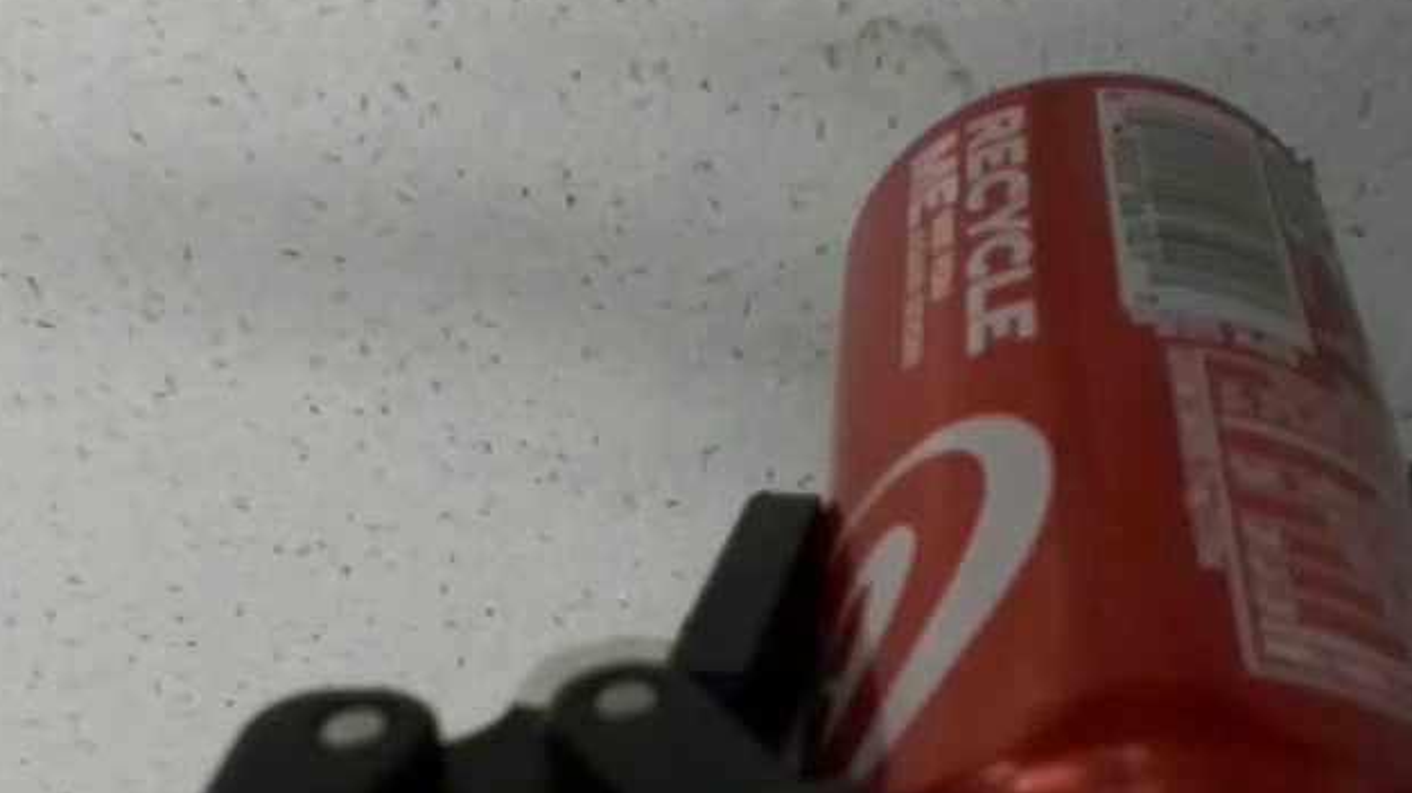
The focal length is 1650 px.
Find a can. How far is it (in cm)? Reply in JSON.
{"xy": [1135, 674], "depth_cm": 11.9}
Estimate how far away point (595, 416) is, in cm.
33.3
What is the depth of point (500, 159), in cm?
30.4
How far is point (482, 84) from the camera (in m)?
0.297
